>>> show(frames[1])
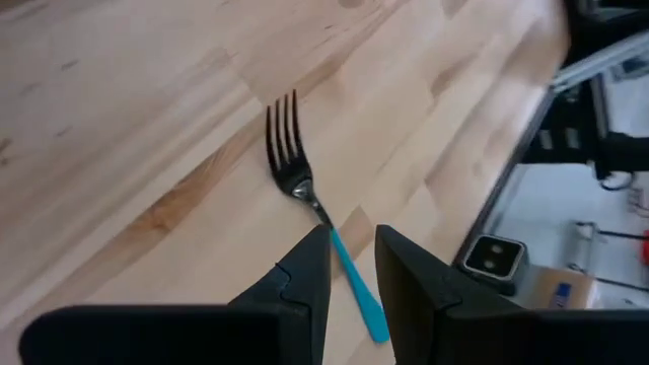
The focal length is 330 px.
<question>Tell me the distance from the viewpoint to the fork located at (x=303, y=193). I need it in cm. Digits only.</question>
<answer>20.2</answer>
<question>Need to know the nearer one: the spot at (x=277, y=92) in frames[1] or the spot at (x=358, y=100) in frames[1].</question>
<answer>spot at (x=277, y=92) in frames[1]</answer>
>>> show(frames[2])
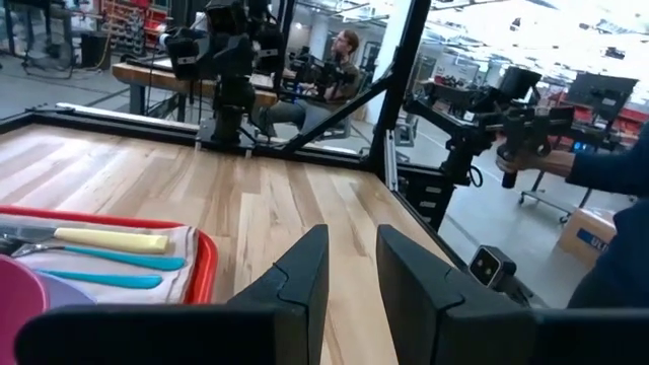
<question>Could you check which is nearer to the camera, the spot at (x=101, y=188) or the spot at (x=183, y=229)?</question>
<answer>spot at (x=183, y=229)</answer>
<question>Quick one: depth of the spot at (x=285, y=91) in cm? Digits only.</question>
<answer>202.7</answer>
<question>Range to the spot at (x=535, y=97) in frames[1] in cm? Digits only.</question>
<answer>44.2</answer>
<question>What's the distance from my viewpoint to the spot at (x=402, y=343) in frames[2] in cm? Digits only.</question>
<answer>8.2</answer>
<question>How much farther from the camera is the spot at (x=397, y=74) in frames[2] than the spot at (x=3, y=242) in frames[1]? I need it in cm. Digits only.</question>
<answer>61.3</answer>
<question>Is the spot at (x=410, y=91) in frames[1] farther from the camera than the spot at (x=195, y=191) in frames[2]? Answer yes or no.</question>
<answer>no</answer>
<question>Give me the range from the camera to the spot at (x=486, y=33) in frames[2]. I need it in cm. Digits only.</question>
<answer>438.0</answer>
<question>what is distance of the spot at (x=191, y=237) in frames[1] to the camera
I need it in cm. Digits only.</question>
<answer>16.5</answer>
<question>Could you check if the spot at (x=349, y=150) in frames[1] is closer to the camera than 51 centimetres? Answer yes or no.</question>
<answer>yes</answer>
